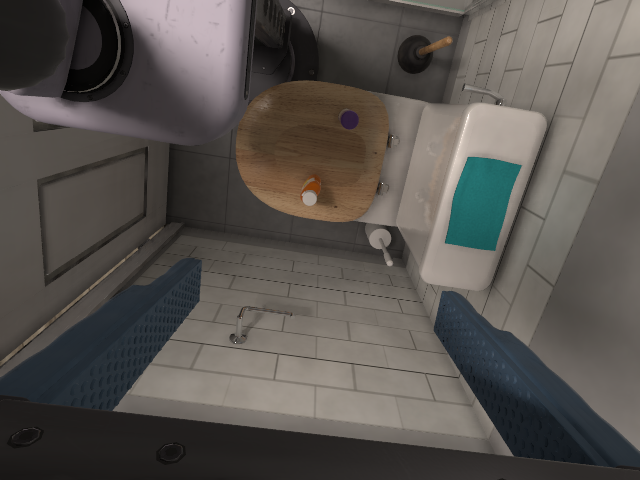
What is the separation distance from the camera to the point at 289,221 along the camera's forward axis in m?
1.718

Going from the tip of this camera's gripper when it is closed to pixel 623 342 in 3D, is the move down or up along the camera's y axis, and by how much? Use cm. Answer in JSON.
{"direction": "down", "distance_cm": 11.8}

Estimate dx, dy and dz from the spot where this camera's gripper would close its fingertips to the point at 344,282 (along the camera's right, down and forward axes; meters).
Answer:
(0.094, 0.133, 1.253)

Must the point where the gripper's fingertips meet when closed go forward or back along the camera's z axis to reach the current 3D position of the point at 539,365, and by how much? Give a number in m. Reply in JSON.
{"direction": "back", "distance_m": 0.070}

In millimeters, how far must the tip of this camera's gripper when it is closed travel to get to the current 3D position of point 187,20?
341

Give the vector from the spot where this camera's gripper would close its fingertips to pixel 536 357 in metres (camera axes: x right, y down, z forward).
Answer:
(0.080, 0.013, -0.065)

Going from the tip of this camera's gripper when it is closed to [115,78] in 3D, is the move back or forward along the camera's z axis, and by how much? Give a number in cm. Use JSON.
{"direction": "forward", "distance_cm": 20.1}

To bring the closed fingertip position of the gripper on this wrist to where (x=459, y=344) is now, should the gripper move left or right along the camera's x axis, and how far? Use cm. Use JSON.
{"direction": "right", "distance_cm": 6.4}

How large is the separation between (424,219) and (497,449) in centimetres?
53.4

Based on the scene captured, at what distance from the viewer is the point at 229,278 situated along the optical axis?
4.414ft

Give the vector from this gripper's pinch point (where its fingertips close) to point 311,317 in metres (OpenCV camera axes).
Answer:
(-0.027, 0.214, 0.990)

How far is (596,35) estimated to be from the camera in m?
0.698

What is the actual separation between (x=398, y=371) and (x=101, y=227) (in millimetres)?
972

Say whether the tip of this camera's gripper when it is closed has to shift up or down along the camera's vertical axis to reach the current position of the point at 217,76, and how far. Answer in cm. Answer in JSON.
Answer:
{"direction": "up", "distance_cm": 20.6}

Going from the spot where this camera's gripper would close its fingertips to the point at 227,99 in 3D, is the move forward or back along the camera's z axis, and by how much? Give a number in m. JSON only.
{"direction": "forward", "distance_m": 0.210}

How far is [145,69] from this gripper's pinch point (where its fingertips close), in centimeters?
34.5

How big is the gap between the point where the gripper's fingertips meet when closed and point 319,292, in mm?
1159

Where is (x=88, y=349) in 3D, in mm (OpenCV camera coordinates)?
(-66, 31, 108)

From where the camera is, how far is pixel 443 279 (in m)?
0.909

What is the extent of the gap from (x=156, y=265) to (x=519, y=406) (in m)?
1.386
